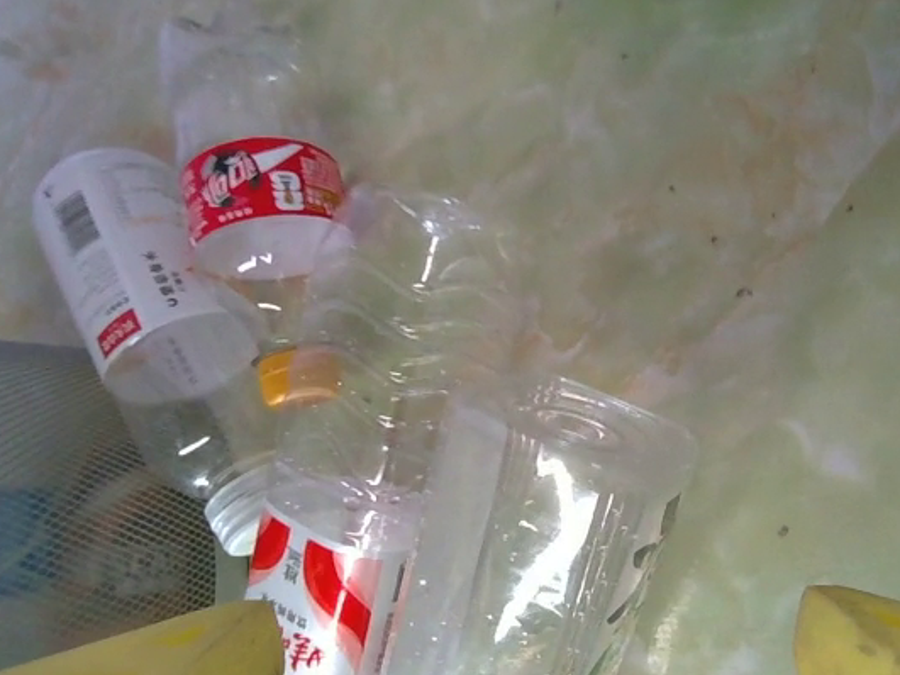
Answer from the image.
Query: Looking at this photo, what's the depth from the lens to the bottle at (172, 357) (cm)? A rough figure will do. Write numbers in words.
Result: Twenty-six centimetres
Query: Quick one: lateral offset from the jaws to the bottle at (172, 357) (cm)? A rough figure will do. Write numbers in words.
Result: Fourteen centimetres to the left
